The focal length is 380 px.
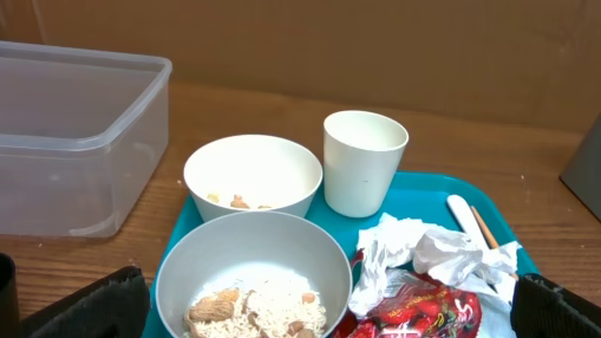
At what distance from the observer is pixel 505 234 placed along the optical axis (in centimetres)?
34.6

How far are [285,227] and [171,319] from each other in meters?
0.098

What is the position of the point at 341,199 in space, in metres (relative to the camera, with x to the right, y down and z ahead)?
(0.039, 0.027, 0.354)

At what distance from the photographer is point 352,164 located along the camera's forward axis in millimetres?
324

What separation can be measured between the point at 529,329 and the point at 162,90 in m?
0.359

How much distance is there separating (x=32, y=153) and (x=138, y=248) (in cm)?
10.6

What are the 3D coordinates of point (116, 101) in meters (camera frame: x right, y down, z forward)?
(-0.197, -0.073, 0.425)

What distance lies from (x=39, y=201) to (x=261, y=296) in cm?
17.9

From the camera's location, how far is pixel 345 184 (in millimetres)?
341

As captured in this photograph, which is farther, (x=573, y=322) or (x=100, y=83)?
(x=100, y=83)

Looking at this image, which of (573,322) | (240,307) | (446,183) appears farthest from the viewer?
(446,183)

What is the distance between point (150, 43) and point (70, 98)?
0.199m

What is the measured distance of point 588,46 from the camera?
52.5cm

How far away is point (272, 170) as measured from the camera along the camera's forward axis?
1.291 ft

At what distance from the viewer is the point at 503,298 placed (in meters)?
0.245

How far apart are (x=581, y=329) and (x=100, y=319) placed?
0.305 feet

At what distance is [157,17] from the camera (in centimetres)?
56.6

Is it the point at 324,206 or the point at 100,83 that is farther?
the point at 100,83

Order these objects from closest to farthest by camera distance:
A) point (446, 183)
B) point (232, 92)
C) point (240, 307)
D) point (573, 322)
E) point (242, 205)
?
point (573, 322) → point (240, 307) → point (242, 205) → point (446, 183) → point (232, 92)

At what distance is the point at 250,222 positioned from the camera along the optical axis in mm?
293

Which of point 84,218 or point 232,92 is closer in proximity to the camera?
point 84,218

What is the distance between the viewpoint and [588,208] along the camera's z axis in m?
0.417

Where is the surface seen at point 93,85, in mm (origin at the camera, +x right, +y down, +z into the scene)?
(-217, -88, 418)
